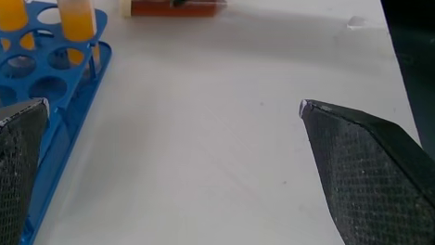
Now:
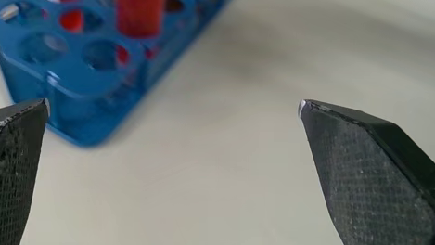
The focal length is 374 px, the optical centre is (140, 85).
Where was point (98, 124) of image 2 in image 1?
out of view
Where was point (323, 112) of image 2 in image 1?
on the gripper
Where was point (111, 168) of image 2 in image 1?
out of view
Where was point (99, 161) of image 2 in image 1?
out of view
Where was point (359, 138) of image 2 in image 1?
on the gripper
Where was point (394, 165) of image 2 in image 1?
on the gripper
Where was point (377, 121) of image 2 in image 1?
on the gripper
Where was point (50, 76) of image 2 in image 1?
out of view
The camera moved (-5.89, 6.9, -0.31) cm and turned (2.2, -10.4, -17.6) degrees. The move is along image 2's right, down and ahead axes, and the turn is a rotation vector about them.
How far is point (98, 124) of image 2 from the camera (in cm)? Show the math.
Match in image 1: out of view, so can't triangulate
Estimated depth ≈ 22.7 cm
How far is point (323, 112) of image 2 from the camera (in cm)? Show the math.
Match in image 1: it moves with the camera, so can't triangulate
Estimated depth ≈ 8.9 cm
